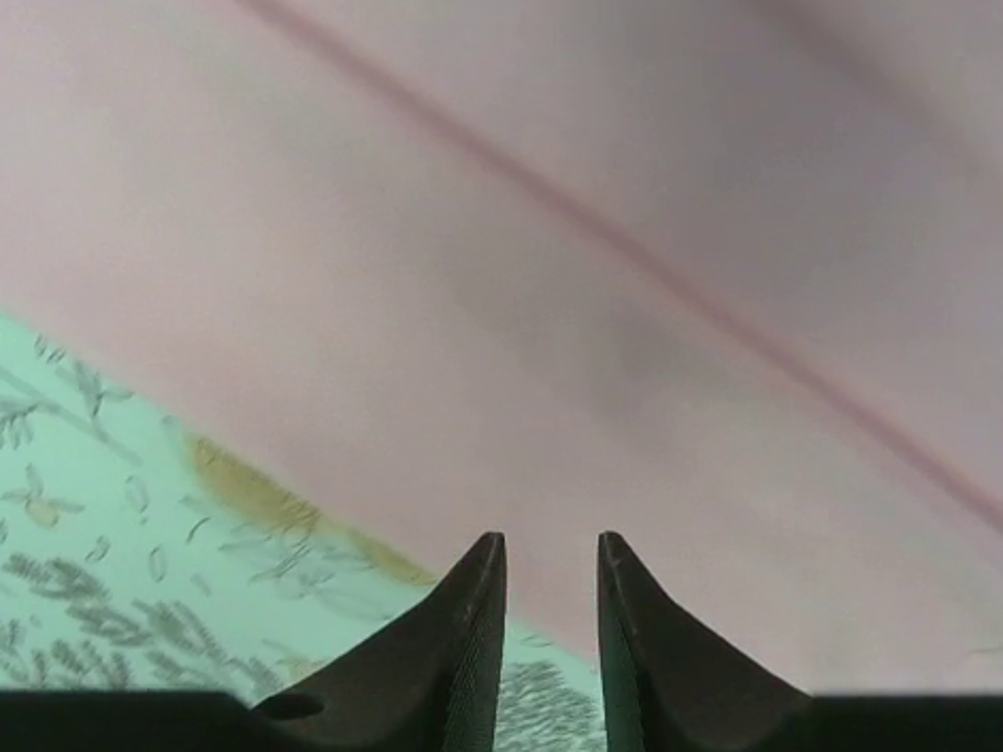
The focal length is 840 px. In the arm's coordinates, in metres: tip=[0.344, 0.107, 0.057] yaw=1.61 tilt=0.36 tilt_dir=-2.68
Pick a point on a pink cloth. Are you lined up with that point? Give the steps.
Pink cloth: pixel (780, 252)
Going straight down, the gripper lands at: (584, 417)
Error right in the picture ≈ 0.038 m
Error up in the picture ≈ 0.041 m
Picture right, in the arm's axes = (cos(yaw), sin(yaw)) = (cos(1.61), sin(1.61)) = (-0.039, 0.999)
Picture up, in the arm's axes = (-sin(yaw), cos(yaw)) = (-0.999, -0.039)
Move = error right × picture right + error up × picture up = 0.038 × (-0.039, 0.999) + 0.041 × (-0.999, -0.039) = (-0.042, 0.036) m
Goal = tip + move = (0.344, 0.107) + (-0.042, 0.036) = (0.302, 0.143) m
Length of the move = √((-0.042)² + 0.036²) = 0.055 m
Lined up (within 0.02 m)? 0.055 ≥ 0.02, so no
